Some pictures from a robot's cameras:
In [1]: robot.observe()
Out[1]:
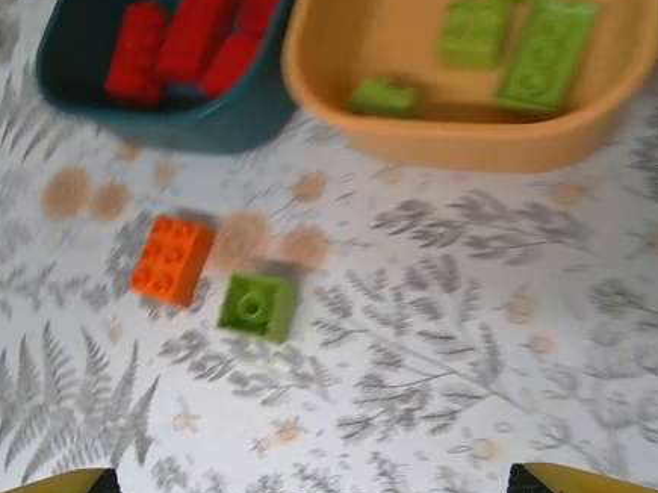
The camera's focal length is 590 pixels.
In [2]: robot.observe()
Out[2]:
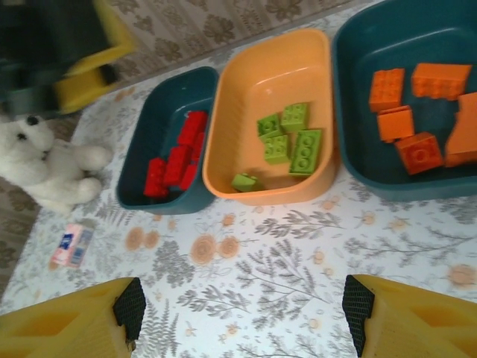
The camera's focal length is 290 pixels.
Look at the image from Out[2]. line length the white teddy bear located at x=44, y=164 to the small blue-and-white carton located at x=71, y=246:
0.15 m
